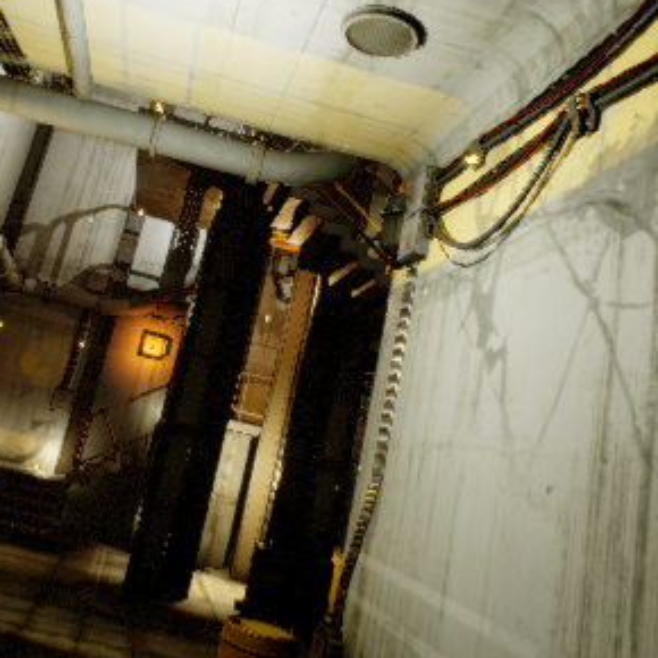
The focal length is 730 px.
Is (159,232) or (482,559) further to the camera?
(159,232)

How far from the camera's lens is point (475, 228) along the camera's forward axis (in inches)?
305

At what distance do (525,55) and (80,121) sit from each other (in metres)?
5.93

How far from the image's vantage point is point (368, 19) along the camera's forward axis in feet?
22.8

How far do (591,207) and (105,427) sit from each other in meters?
17.2

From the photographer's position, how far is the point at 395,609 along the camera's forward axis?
7.56 meters

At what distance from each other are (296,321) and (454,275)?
1162cm

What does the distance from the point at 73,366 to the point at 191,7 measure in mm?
14903

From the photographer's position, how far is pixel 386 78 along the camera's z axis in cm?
810

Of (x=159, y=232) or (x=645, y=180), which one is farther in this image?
(x=159, y=232)

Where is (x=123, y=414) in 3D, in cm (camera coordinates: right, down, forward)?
(-592, 233, 2047)

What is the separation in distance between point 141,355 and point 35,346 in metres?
3.03

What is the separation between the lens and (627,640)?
174 inches

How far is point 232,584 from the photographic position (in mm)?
17268

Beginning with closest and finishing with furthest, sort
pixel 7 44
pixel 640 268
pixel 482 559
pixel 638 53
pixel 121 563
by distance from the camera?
pixel 640 268 < pixel 638 53 < pixel 482 559 < pixel 7 44 < pixel 121 563

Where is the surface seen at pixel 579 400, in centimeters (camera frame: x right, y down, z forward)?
(167, 45, 532)

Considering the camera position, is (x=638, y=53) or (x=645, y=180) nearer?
(x=645, y=180)

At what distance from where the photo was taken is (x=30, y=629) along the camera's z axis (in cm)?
973

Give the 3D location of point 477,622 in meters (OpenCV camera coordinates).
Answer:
(1.07, 2.18, 6.01)

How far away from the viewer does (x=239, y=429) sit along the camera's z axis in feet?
63.3

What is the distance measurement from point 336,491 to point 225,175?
673 cm

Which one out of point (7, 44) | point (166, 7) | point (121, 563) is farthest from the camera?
point (121, 563)

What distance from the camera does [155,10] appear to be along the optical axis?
7460 millimetres
